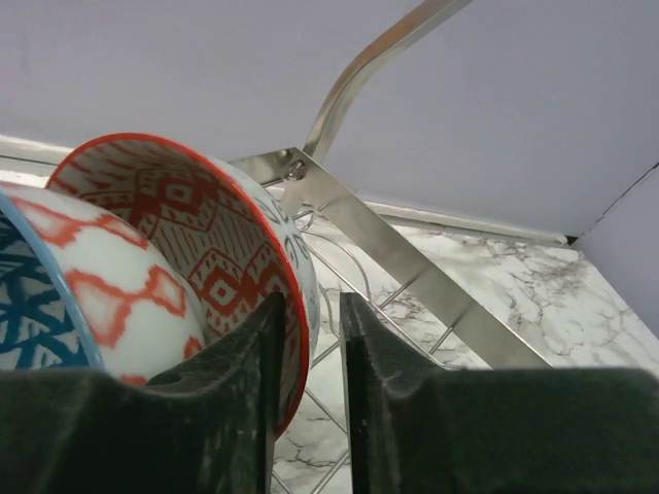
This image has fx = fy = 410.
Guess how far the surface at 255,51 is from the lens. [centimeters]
That's 29.9 cm.

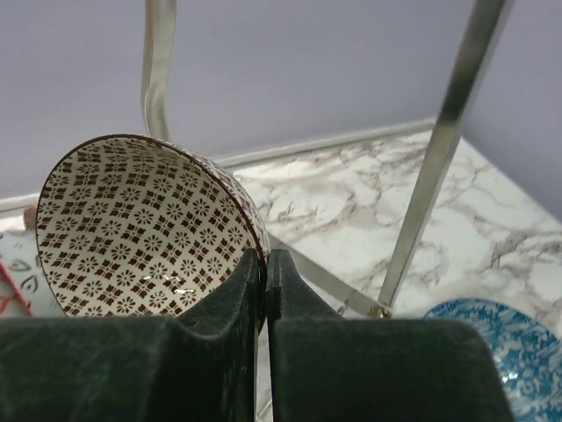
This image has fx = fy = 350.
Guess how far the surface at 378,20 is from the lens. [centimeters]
That's 43.3 cm.

